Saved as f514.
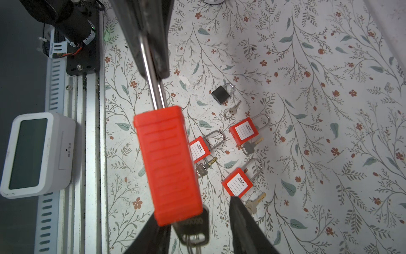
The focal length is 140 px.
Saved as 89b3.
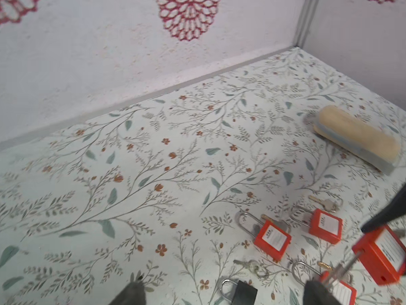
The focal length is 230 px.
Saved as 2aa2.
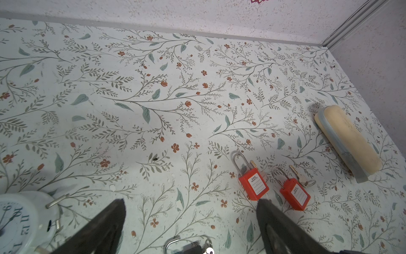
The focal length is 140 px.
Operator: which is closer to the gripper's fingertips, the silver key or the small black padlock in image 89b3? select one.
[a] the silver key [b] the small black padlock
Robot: [b]
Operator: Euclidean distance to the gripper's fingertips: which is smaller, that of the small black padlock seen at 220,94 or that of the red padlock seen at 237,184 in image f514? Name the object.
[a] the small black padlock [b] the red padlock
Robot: [b]
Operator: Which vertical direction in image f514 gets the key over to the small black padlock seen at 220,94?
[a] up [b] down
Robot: [a]
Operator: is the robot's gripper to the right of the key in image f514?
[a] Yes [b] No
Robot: [b]
